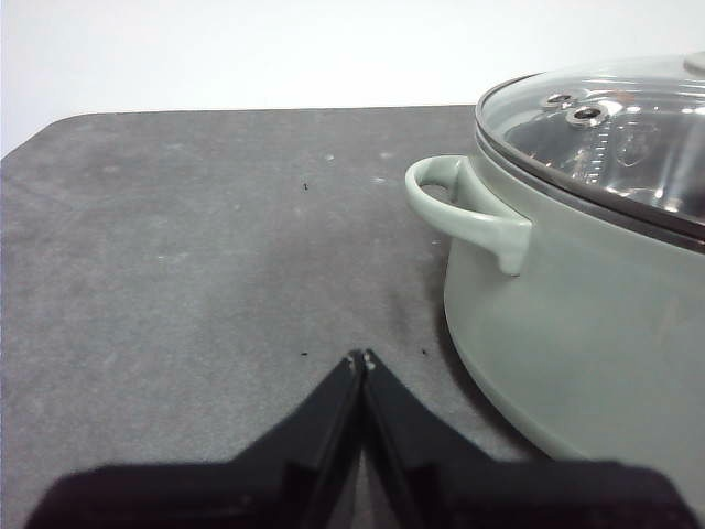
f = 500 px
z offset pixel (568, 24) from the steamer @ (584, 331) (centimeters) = 53.5
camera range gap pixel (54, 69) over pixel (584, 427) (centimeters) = 48.4
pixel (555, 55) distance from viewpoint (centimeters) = 74.8
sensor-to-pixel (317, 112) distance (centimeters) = 72.0
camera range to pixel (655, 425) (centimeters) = 18.4
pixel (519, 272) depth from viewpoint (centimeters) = 21.0
